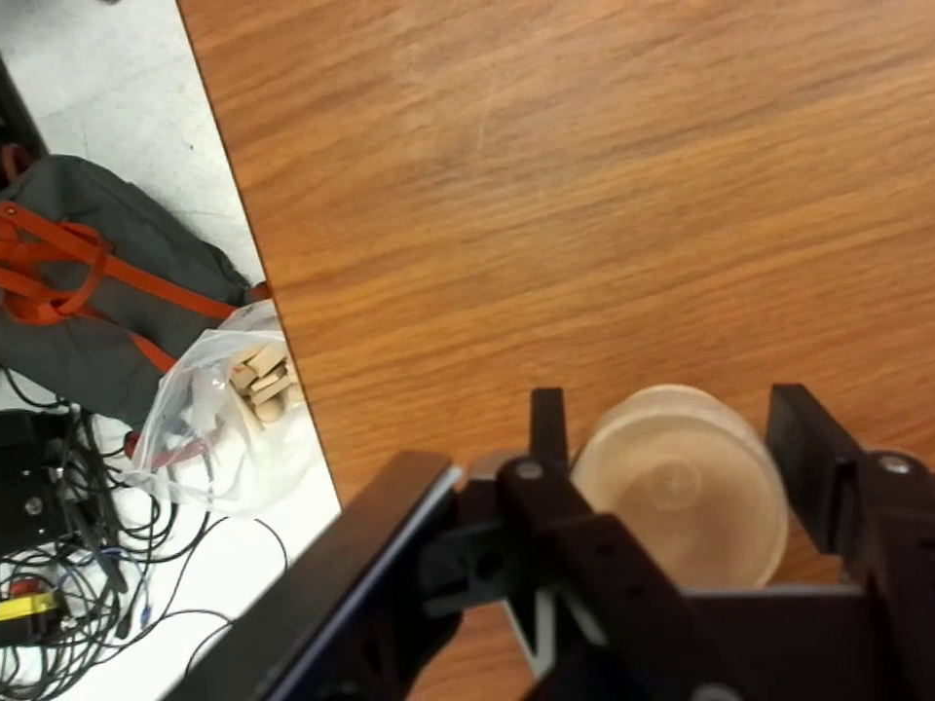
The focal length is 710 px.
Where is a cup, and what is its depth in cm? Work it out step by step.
Position in the image: (674, 468)
Endpoints: (611, 410), (778, 564)
Size in pixels = sqrt((778 - 611)^2 + (564 - 410)^2) = 227 px
True size ≈ 4.8 cm
Depth = focal length * true size / size in pixels = 710 * 4.8 / 227 = 15.0 cm
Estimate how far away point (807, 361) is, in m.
0.22
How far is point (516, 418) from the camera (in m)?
0.24
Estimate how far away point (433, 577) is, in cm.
11.3
